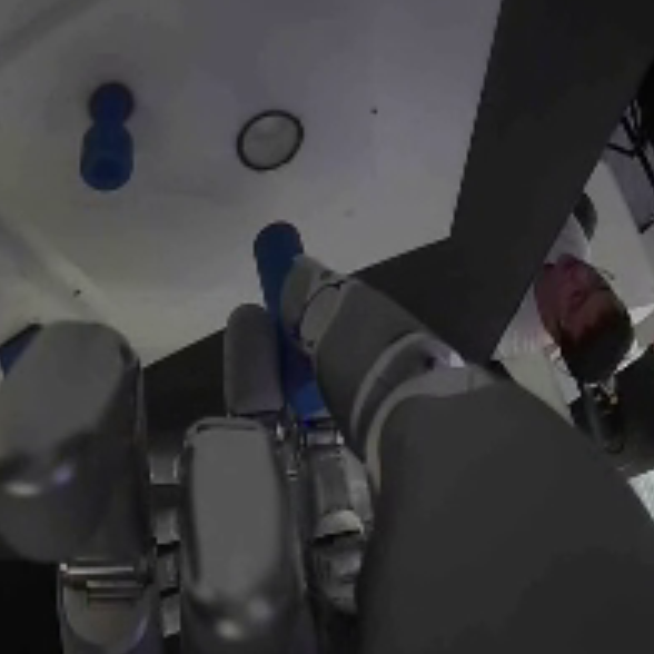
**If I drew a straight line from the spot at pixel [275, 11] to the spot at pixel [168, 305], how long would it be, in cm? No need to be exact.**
12 centimetres

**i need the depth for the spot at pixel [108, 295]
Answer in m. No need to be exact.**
0.18 metres

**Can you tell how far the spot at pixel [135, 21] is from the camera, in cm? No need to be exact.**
10 centimetres

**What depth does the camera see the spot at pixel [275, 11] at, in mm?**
114 millimetres

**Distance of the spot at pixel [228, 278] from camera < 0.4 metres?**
yes

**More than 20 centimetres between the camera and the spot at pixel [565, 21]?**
no

